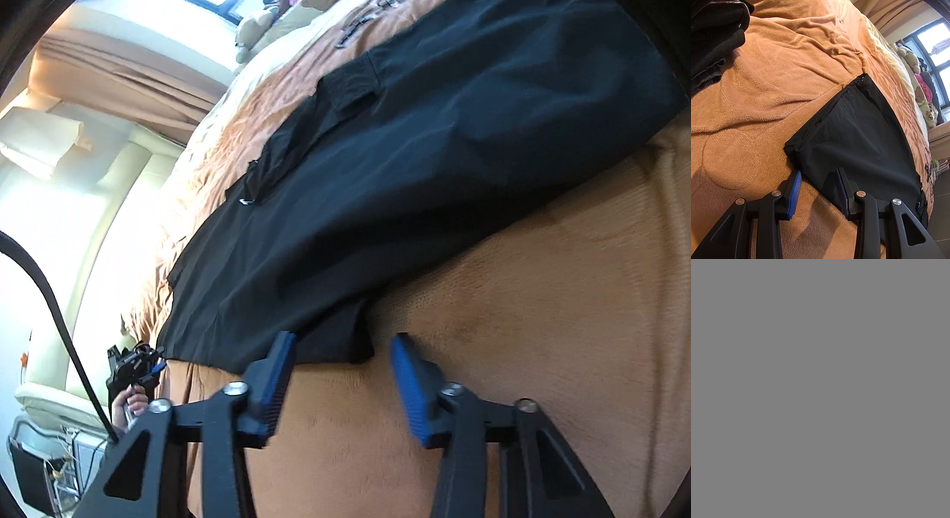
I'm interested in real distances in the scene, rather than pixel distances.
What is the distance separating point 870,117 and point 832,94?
0.275 ft

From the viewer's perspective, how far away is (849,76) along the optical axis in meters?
0.247

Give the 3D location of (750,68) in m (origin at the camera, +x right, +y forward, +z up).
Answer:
(-0.078, 0.112, 0.071)

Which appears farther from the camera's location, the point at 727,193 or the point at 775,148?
the point at 775,148

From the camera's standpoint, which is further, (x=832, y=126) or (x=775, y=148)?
(x=832, y=126)

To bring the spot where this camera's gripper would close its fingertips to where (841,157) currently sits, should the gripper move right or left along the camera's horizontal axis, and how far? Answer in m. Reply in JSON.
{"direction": "right", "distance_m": 0.029}

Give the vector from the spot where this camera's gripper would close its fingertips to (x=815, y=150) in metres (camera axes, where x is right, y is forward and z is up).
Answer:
(-0.001, 0.000, 0.023)

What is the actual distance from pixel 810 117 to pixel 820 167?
0.060 metres

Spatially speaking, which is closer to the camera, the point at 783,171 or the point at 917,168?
the point at 783,171

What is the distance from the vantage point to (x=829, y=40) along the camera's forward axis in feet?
0.747

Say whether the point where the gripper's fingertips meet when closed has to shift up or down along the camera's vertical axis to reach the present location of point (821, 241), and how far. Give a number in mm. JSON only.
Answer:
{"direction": "down", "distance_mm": 73}

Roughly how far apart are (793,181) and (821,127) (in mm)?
73

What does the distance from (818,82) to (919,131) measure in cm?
73.8

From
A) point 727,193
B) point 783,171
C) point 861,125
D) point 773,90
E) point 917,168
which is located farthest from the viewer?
point 917,168

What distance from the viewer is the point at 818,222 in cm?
9.9

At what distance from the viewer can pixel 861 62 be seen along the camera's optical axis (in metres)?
0.295

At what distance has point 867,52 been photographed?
1.514ft

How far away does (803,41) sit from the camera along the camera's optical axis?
19.2cm

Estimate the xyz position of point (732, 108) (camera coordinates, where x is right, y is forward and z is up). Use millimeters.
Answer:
(-79, 89, 20)

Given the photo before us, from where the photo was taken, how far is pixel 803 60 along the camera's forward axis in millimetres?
184

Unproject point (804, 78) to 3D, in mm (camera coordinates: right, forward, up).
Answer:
(-23, 167, 75)

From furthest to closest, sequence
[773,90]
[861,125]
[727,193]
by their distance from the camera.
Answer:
[861,125] → [773,90] → [727,193]

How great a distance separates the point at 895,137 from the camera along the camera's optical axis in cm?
25.3

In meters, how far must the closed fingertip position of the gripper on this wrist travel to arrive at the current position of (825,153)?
0.021

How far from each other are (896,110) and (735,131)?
393 millimetres

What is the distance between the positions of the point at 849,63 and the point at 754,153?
0.271 metres

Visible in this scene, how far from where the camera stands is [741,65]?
0.336ft
